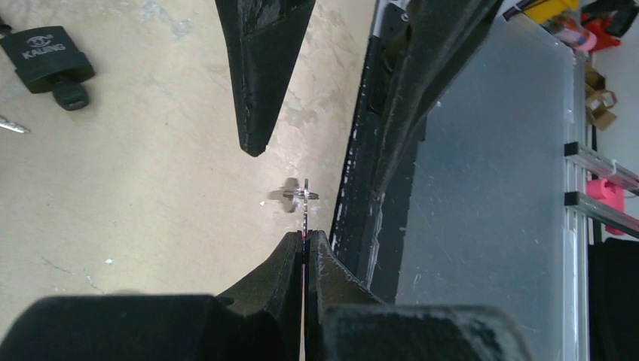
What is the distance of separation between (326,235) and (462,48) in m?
0.330

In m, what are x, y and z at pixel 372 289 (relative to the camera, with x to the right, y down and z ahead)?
(0.064, 0.141, 0.431)

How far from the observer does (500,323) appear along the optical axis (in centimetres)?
3.2

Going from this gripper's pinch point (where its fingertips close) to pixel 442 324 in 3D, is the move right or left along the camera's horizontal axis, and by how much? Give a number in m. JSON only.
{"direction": "right", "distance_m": 0.019}

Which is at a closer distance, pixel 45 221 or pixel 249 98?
pixel 249 98

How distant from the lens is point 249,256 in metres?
0.375

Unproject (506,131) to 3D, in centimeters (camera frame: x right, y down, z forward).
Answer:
(35.3, -10.2, 62.3)

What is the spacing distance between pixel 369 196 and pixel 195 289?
0.248 m

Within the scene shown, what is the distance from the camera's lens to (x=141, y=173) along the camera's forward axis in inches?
13.31

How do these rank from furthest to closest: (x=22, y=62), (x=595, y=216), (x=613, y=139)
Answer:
(x=613, y=139)
(x=595, y=216)
(x=22, y=62)

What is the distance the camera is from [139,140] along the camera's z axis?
0.342m

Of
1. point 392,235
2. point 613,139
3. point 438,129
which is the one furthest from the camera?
point 613,139

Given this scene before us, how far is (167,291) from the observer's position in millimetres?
331

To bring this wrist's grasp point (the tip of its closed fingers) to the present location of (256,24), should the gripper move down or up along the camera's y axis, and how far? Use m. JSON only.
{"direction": "up", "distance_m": 0.075}

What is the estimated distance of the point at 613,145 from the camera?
2.176m

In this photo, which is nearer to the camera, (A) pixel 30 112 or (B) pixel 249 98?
(B) pixel 249 98

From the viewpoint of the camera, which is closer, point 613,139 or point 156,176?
point 156,176

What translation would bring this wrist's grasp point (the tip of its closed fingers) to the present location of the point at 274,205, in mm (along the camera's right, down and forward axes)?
(-53, 2, 250)

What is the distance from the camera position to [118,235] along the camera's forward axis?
0.320 meters

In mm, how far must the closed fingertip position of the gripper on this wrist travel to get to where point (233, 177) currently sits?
255

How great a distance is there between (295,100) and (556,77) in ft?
2.178

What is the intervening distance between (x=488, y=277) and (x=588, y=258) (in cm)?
31.6

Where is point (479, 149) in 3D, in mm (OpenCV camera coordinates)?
(278, -61, 577)

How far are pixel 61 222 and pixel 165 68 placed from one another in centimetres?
19.1

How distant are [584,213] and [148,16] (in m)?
0.850

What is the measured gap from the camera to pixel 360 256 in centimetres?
43.2

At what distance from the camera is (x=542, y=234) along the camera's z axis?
2.038 ft
